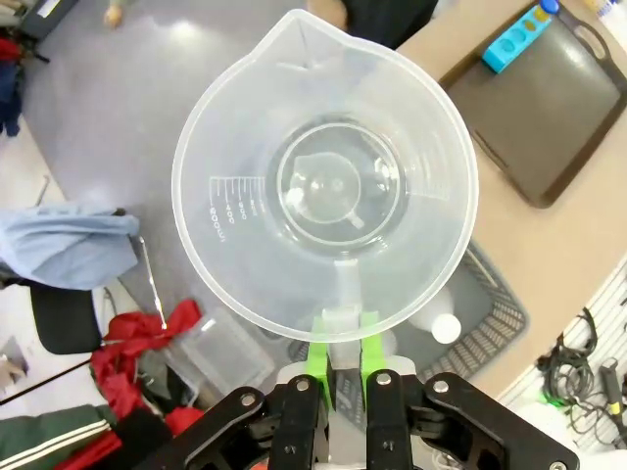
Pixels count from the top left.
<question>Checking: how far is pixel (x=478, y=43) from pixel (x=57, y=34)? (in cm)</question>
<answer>257</answer>
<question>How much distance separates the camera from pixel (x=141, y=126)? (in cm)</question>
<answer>160</answer>
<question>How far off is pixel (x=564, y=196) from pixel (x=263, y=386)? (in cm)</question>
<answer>141</answer>
